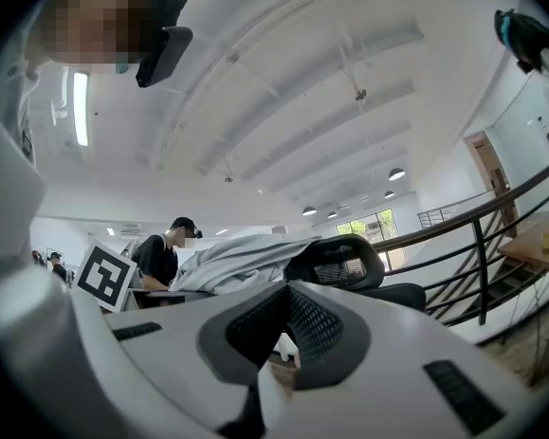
Input: how far is it the spot at <315, 109> to the spot at <242, 301>
[A] 3.4 meters
[B] 7.7 meters
[C] 5.1 meters
Output: [A]
Input: Please report the distance between the lens and the spot at <306, 148>.
[A] 3.5 meters
[B] 6.1 meters
[C] 10.7 meters
Output: [A]
Input: depth from camera for the spot at <172, 151>
[A] 1.2 meters
[B] 2.5 meters
[C] 0.6 meters
Output: [B]
Input: Of the spot at <261, 313> and the spot at <238, 195>, which sits deeper in the scene?
[A] the spot at <238, 195>
[B] the spot at <261, 313>
Output: [A]
Input: Determine whether the spot at <242, 301> is positioned farther from the camera than the spot at <315, 109>.
[A] No
[B] Yes
Output: [A]
Input: Judging from the image, how far is the spot at <172, 151> from the spot at <261, 313>?
[A] 8.5 meters
[B] 3.6 meters
[C] 5.6 meters
Output: [B]
